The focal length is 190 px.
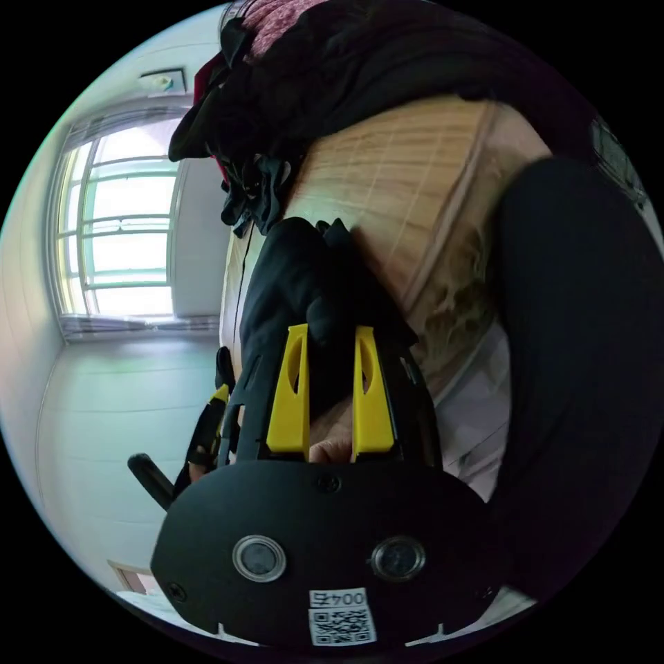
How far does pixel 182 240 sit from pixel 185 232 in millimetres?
101

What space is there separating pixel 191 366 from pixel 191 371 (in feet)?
0.312

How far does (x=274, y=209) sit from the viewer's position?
43.4 cm

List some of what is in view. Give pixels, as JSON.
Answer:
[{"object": "pants", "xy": [305, 290]}]

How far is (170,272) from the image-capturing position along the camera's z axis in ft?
5.721

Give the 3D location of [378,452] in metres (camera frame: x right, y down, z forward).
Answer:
(0.016, 0.041, 0.060)

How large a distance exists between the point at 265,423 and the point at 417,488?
5.7 centimetres

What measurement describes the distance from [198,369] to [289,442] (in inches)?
106.87

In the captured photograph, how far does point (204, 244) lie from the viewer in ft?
5.624

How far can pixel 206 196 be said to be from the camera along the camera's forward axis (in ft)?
4.366

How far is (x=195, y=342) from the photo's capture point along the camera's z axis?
2400mm

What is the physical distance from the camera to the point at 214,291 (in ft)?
7.240

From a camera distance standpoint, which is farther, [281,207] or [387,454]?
[281,207]

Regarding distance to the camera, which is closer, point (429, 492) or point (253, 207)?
point (429, 492)

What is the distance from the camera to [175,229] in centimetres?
142.2

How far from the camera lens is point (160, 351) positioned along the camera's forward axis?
200.8cm

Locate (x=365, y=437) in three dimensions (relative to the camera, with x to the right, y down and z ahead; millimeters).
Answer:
(11, 36, 63)

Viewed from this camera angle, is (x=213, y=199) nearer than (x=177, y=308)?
Yes
